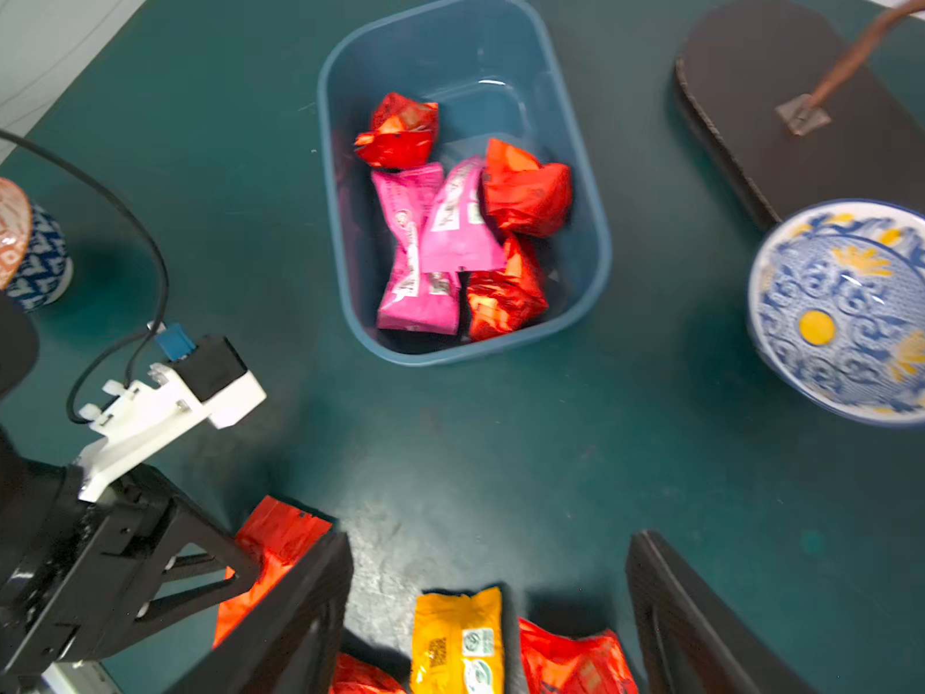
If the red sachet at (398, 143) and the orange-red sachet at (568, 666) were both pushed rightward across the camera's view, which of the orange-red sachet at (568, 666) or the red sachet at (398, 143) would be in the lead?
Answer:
the orange-red sachet
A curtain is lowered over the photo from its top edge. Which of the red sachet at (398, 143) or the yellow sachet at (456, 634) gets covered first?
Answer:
the red sachet
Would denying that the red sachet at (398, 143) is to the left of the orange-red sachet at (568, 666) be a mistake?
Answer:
yes
